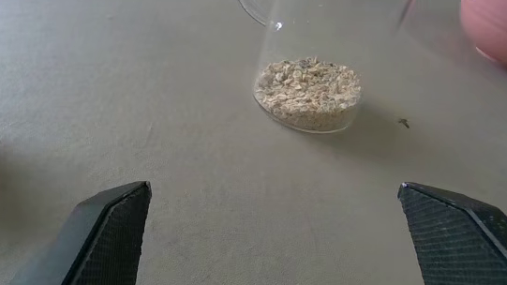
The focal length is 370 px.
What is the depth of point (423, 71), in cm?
27.0
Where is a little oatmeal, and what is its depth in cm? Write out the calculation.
Position in the image: (308, 93)
Edge pixels: (258, 79), (356, 106)
Size in pixels = √((356 − 258)² + (106 − 79)²) = 102 px
Physical size ≈ 5.9 cm
Depth = focal length × physical size ÷ size in pixels = 370 × 5.9 ÷ 102 = 21.4 cm
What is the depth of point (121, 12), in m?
0.25
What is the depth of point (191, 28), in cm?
25.0
